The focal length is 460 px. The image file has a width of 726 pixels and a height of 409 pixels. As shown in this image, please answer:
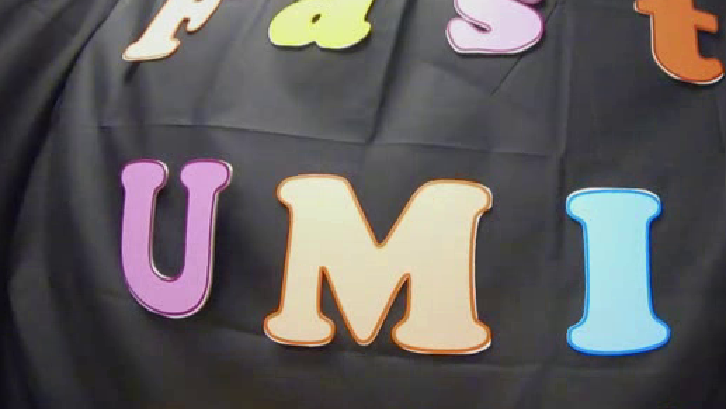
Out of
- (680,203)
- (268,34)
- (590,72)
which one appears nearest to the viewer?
(680,203)

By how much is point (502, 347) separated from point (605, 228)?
27.1 centimetres

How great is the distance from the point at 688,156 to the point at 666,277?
25.8 cm

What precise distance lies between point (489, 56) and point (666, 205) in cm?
44.5

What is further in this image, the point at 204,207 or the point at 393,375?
the point at 204,207

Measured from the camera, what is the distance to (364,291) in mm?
681

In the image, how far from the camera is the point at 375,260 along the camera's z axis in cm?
69.1

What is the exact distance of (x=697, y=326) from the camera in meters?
0.54

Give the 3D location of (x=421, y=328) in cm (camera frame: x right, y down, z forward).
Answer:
(8.0, 20.8, 64.7)

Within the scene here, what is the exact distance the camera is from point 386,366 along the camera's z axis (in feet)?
2.12

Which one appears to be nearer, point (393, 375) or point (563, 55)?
point (393, 375)

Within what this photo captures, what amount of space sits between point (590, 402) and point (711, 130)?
1.989 feet

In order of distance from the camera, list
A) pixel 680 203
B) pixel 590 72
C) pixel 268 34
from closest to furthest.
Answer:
pixel 680 203 → pixel 590 72 → pixel 268 34

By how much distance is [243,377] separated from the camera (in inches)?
27.40

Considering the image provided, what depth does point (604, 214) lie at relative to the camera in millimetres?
633

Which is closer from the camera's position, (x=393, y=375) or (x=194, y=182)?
(x=393, y=375)

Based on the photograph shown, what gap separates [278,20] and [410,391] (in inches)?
32.82

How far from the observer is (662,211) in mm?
614

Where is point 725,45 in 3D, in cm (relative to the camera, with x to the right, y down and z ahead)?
(73.7, -42.1, 68.3)

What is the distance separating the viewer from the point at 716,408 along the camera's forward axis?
1.658 ft

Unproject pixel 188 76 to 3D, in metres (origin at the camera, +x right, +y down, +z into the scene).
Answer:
(-0.398, -0.294, 0.886)

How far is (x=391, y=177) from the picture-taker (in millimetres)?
726

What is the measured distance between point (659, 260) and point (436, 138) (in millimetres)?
436
